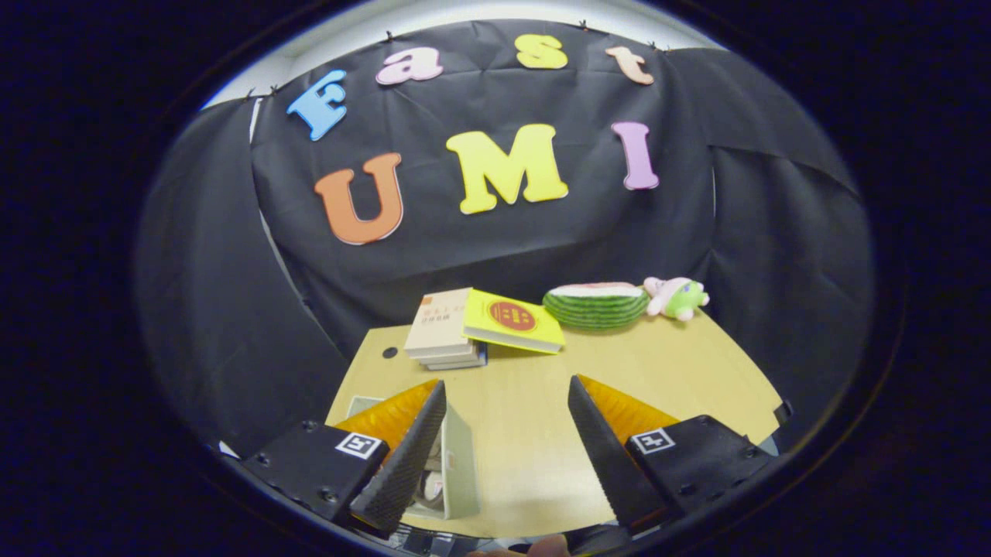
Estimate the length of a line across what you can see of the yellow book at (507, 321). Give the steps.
Real size: about 26.2 cm
Edges: (464, 311), (563, 336)
Apparent size = sqrt((563 - 464)^2 + (336 - 311)^2) = 102 px
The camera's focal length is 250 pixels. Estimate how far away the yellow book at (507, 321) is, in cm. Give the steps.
Depth = focal length * real size / apparent size = 250 * 26.2 / 102 = 64.2 cm
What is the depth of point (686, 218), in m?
0.828
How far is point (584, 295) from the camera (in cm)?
63.5
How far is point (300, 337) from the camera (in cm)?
78.7
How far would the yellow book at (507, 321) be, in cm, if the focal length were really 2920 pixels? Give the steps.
Depth = focal length * real size / apparent size = 2920 * 26.2 / 102 = 750.0 cm
